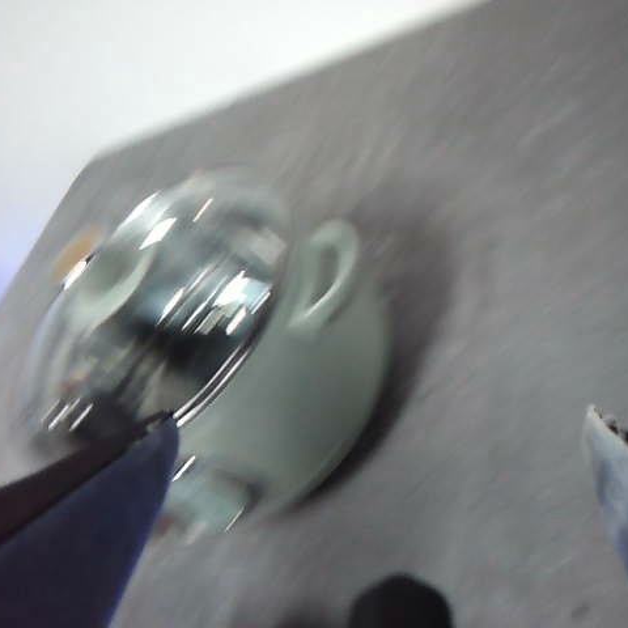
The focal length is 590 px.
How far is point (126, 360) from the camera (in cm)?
43.6
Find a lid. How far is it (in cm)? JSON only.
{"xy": [152, 321], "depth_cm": 44.1}
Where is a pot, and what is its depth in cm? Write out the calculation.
Pixel: (138, 353)
Opposite edges: (80, 259), (358, 435)
Span in the image = sqrt((358 - 80)**2 + (435 - 259)**2) = 329 px
Real span ~ 23.8 cm
Distance from the camera = focal length * real span / span in the image = 590 * 23.8 / 329 = 42.7 cm
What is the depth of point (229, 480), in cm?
34.5
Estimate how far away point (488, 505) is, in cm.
35.0
